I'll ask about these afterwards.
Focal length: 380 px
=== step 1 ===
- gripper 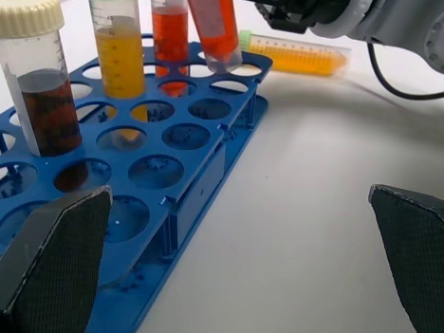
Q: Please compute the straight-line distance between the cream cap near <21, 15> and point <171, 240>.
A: 12 cm
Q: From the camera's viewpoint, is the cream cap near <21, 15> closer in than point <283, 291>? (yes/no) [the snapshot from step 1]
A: Yes
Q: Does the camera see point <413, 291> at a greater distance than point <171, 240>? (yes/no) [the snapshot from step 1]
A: No
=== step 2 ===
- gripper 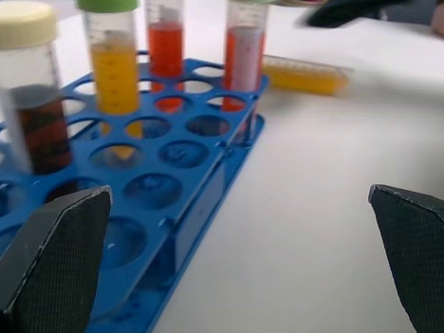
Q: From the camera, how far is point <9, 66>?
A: 15 cm
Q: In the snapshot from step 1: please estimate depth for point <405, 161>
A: 28 cm
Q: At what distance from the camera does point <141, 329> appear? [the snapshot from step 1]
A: 17 cm
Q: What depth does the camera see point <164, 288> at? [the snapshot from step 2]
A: 18 cm
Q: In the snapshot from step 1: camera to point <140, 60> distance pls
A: 25 cm
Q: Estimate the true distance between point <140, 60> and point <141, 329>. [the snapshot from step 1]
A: 16 cm
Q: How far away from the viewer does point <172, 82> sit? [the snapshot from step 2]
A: 29 cm
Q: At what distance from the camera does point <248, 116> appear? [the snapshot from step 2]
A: 28 cm
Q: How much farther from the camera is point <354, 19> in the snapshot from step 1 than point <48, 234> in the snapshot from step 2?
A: 19 cm
